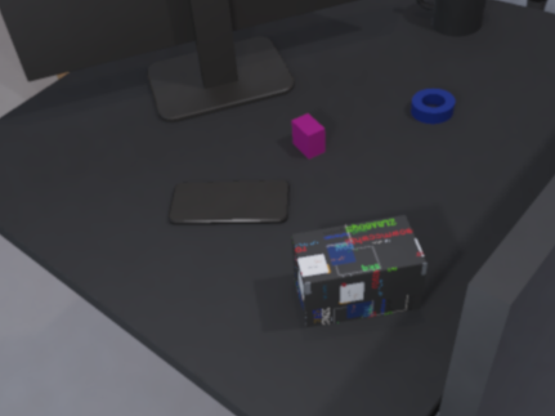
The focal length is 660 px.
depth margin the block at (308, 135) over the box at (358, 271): 218 mm
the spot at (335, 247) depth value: 716 mm
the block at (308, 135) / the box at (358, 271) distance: 274 mm
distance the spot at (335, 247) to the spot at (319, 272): 37 mm
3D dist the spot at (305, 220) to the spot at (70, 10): 453 mm
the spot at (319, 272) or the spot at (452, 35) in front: the spot at (319, 272)
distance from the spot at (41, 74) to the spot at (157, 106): 183 mm
